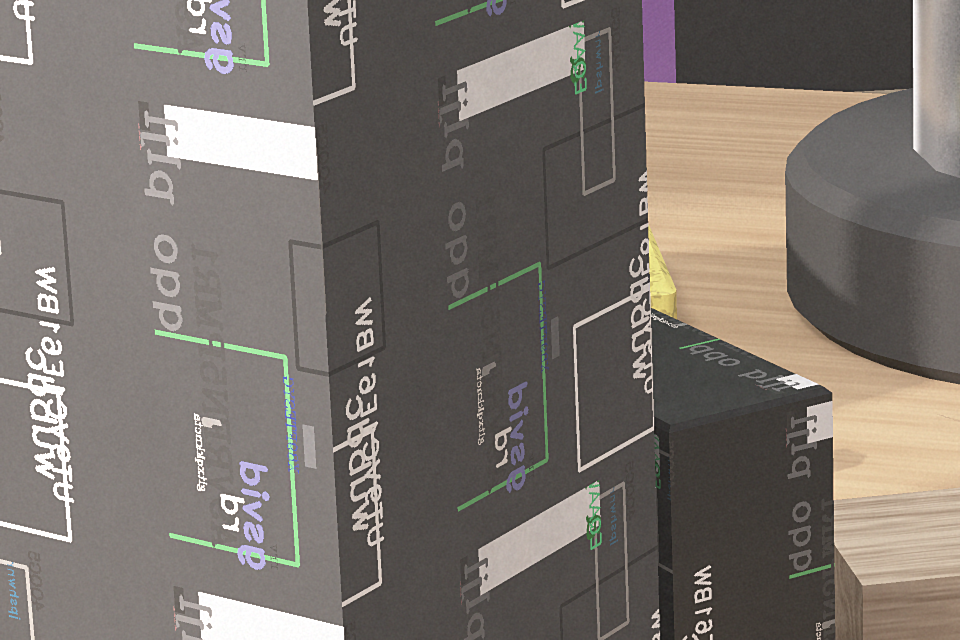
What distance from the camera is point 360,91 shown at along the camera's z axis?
420mm

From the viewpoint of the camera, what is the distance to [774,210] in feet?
2.886

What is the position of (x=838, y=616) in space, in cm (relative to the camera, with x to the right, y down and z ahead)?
(5.7, 4.7, 58.3)

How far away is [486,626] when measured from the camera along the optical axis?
0.459m

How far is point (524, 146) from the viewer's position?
450mm

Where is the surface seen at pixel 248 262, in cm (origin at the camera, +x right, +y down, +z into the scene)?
(-2.7, -0.7, 42.6)

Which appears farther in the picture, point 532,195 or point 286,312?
point 532,195

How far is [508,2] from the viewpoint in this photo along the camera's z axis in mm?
442

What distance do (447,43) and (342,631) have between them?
0.070 m

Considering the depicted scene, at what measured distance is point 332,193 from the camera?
1.374 feet

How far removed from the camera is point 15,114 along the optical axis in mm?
440

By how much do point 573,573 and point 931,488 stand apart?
240 millimetres

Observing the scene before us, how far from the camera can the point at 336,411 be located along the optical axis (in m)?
0.426

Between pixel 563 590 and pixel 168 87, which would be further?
pixel 563 590

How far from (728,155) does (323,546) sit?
1.660ft

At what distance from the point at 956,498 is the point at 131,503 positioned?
7.58 inches

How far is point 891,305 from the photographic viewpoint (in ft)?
2.490

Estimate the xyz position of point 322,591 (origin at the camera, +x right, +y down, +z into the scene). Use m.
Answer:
(-0.018, 0.032, 0.433)

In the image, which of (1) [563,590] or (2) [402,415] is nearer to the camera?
(2) [402,415]

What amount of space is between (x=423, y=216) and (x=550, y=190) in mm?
27
